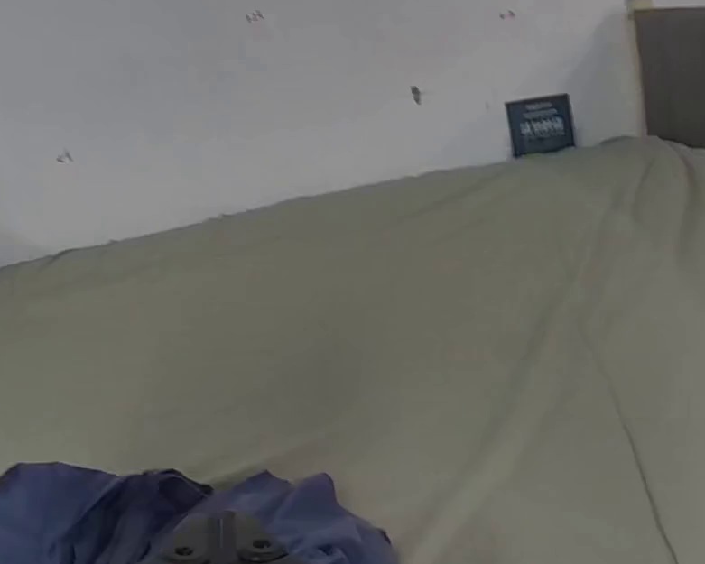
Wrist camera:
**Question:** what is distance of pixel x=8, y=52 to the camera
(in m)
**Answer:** around 1.141m

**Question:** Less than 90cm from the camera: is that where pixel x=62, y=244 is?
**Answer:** no

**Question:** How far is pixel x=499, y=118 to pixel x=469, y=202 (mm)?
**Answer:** around 442mm

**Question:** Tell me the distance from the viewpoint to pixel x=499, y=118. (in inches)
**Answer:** around 49.5in

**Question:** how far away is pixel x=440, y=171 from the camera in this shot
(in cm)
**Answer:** around 121.1cm

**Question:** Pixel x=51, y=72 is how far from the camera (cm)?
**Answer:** around 117.7cm

